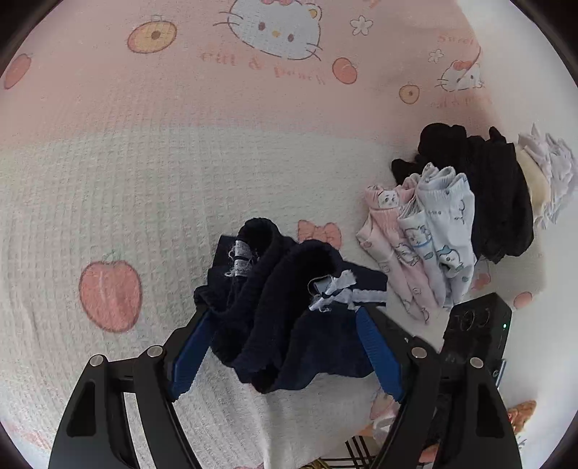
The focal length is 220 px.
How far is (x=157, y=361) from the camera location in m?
0.06

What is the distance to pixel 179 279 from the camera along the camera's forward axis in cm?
16.1

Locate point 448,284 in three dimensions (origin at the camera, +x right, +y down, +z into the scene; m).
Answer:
(0.179, 0.045, 0.197)

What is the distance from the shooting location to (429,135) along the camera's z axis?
0.965ft

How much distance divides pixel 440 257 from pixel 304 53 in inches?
13.53

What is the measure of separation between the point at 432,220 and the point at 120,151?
310mm

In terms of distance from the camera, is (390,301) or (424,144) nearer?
(390,301)

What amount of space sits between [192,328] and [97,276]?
0.12m

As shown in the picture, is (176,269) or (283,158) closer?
(176,269)

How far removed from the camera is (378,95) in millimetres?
344

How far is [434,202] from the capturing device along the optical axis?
0.589ft

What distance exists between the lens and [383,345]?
7.4 cm

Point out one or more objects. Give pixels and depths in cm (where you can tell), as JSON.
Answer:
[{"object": "navy garment", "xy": [289, 310]}, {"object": "Hello Kitty blanket", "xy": [145, 173], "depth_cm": 16.4}]

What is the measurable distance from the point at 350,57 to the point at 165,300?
0.43m

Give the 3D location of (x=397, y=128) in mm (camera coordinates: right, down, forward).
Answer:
(238, -247, 390)

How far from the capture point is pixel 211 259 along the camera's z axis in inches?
6.98

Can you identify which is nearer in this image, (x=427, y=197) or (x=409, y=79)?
(x=427, y=197)

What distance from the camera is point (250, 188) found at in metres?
0.21
